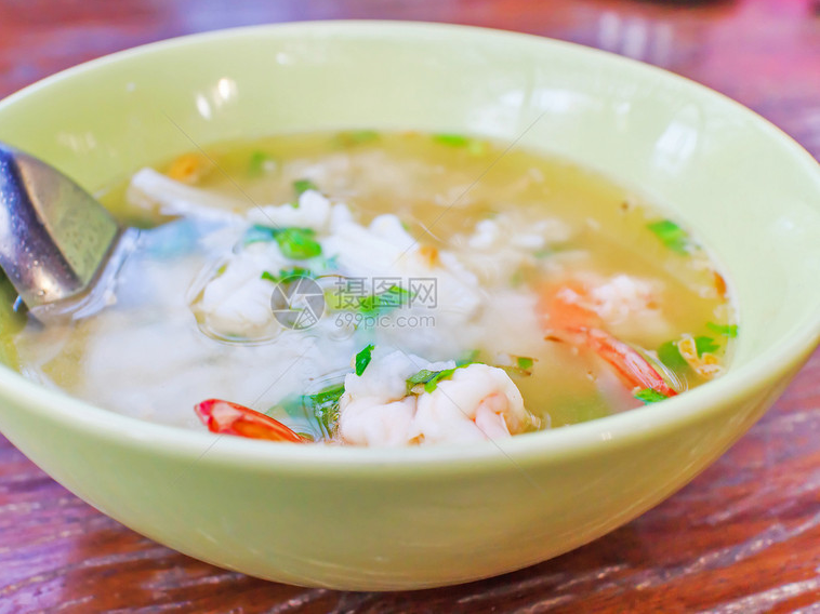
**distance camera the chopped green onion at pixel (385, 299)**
27.8 centimeters

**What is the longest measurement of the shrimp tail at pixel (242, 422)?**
2.2 centimeters

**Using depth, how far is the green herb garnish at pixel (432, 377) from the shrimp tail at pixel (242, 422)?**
4.3 centimeters

